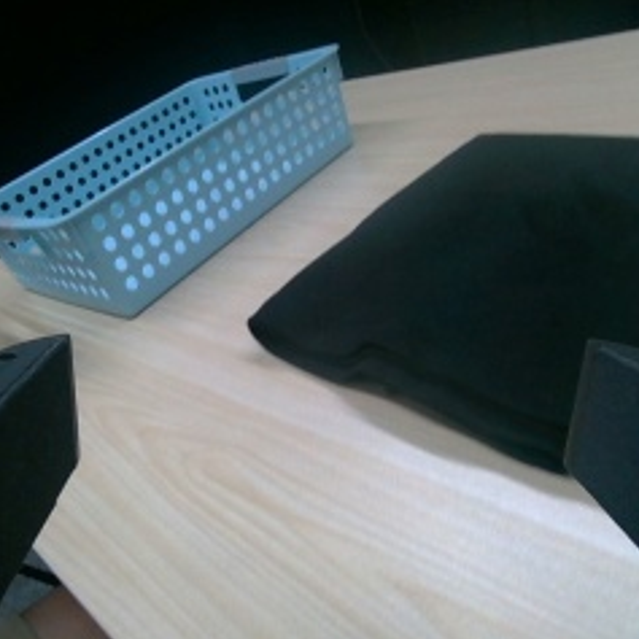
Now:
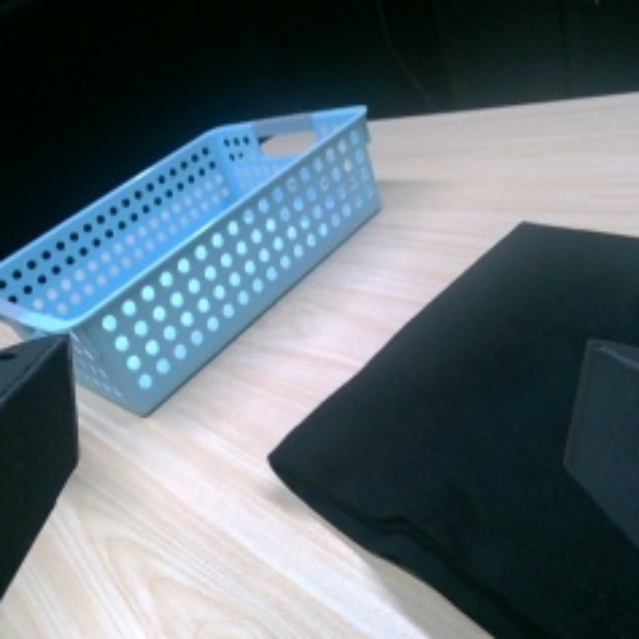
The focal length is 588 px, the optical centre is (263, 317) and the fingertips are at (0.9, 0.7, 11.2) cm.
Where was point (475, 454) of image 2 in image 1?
[432, 293]
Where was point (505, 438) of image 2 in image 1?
[458, 278]
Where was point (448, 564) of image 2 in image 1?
[406, 368]
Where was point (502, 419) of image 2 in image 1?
[456, 265]
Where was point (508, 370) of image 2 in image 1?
[461, 232]
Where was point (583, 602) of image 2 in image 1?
[518, 372]
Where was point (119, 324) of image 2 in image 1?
[108, 225]
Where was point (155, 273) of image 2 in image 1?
[141, 179]
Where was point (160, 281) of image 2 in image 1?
[146, 188]
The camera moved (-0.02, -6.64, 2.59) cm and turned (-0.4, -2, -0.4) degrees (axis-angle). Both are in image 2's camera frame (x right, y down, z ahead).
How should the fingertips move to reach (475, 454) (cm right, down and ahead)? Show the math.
Same point in image 1: (432, 293)
Lens distortion: small
With the camera's turn undone = (432, 293) rotated by (0.4, 2, 0.4) degrees = (455, 290)
Disparity in y = 290 - 454 = -164 px
Pixels from centre = 290 - 317 = -27 px
Depth = (focal length * move down - pixels from centre * move ahead) / disparity = (588 * (-6.64) - (-27) * 2.59) / (-164) = (-3904.32 - (-69.93)) / (-164) = -3834.39 / (-164) = 23.4 cm
Right of the camera = (x - centre x) * depth / focal length = (475 - 263) * 23.4 / 588 = 8.4 cm
Down from the camera = (y - centre y) * depth / focal length = (454 - 317) * 23.4 / 588 = 5.5 cm
From the fingertips = (right, down, depth) - fingertips = (8.4, 5.5, 23.4) - (0.9, 0.7, 11.2) = (7.5, 4.8, 12.2) cm
Would closing now pinch that exact spot? no
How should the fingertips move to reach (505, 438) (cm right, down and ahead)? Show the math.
Same point in image 1: (458, 278)
Lens distortion: small
With the camera's turn undone = (458, 278) rotated by (0.4, 2, 0.4) degrees = (481, 275)
Disparity in y = 275 - 438 = -163 px
Pixels from centre = 275 - 317 = -42 px
Depth = (focal length * move down - pixels from centre * move ahead) / disparity = (588 * (-6.64) - (-42) * 2.59) / (-163) = (-3904.32 - (-108.78)) / (-163) = -3795.54 / (-163) = 23.3 cm
Right of the camera = (x - centre x) * depth / focal length = (505 - 263) * 23.3 / 588 = 9.6 cm
Down from the camera = (y - centre y) * depth / focal length = (438 - 317) * 23.3 / 588 = 4.8 cm
From the fingertips = (right, down, depth) - fingertips = (9.6, 4.8, 23.3) - (0.9, 0.7, 11.2) = (8.7, 4.1, 12.1) cm
Would closing now pinch that exact spot? no
